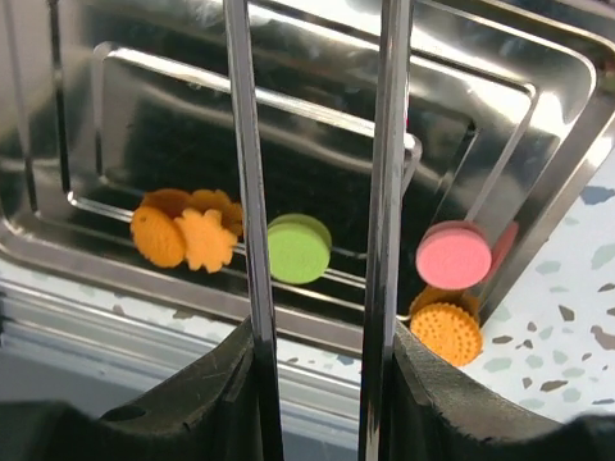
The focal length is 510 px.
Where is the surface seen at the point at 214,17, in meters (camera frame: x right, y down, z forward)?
(-0.044, -0.101, 0.246)

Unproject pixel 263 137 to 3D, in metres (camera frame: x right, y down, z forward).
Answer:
(-0.024, -0.050, 0.280)

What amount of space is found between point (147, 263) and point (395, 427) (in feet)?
0.938

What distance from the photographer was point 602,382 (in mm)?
361

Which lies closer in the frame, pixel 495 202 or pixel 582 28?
pixel 582 28

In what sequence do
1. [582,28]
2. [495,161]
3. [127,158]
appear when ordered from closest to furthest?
[582,28]
[495,161]
[127,158]

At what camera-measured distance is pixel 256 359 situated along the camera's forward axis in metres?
0.104

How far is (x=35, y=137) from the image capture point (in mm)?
301

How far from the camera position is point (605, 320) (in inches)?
12.81

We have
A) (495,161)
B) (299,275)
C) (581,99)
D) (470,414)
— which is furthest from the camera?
(299,275)

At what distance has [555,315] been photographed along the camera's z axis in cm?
32.9

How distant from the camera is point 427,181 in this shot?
0.924 feet

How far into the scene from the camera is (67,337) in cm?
41.7

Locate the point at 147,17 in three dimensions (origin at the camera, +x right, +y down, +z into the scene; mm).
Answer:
(-76, -102, 250)

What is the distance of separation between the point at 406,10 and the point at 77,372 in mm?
440

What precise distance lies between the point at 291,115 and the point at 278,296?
135 mm

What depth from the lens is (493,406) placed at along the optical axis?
0.244 ft

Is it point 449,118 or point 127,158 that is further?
point 127,158

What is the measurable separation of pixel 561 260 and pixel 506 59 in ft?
0.440

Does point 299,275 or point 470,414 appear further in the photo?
point 299,275

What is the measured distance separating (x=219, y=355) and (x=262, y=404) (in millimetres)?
14

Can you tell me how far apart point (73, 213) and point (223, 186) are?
107mm

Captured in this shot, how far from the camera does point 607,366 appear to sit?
35.1cm
